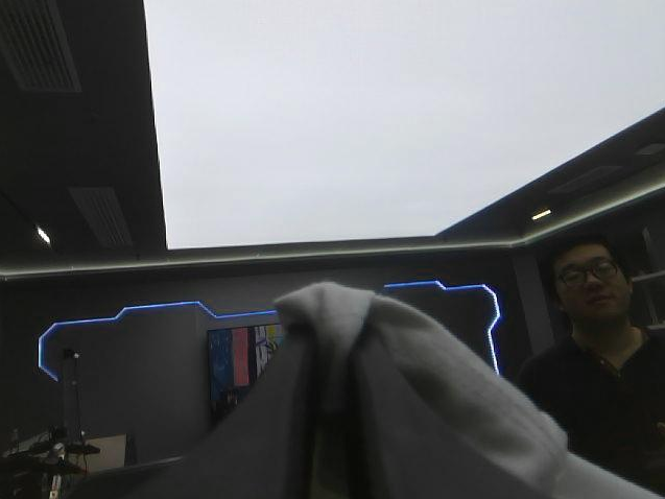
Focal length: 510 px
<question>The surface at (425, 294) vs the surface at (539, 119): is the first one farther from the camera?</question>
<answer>yes</answer>
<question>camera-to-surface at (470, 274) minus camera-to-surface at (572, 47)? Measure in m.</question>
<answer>3.58 m</answer>
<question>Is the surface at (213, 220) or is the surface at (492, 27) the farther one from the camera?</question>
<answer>the surface at (213, 220)</answer>
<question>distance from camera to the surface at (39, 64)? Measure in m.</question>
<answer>1.91 m</answer>
